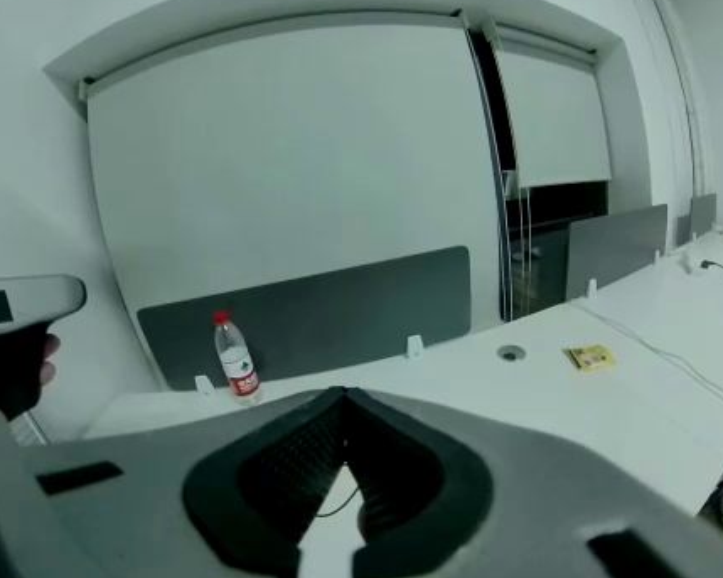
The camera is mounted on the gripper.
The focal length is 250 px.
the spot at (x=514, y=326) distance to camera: 64 centimeters
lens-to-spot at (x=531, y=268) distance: 92 centimeters
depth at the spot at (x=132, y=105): 45 centimeters
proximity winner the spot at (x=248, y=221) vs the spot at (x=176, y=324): The spot at (x=176, y=324)
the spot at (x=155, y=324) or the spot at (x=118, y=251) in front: The spot at (x=155, y=324)
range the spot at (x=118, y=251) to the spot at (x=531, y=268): 145 centimeters
